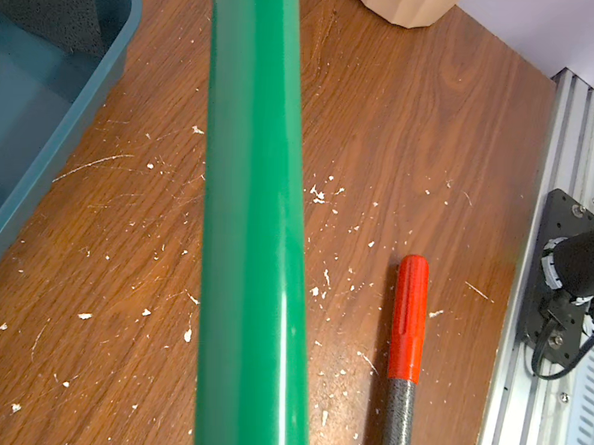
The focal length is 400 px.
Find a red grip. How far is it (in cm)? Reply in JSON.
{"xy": [408, 329], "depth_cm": 34.7}
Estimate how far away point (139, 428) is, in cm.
28.8
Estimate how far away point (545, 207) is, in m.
0.48
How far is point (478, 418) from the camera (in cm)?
37.2
